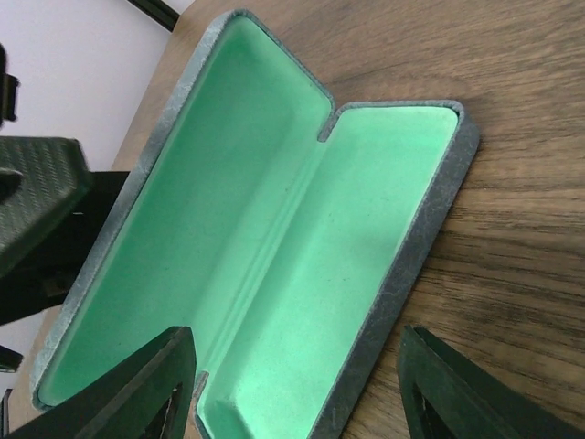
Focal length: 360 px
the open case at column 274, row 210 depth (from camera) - 0.17 m
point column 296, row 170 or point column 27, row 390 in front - point column 296, row 170
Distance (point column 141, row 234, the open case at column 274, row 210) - 0.06 m
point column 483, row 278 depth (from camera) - 0.11 m
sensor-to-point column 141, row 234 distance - 0.14 m
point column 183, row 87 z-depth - 0.13 m
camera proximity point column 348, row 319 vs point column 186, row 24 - point column 348, row 319
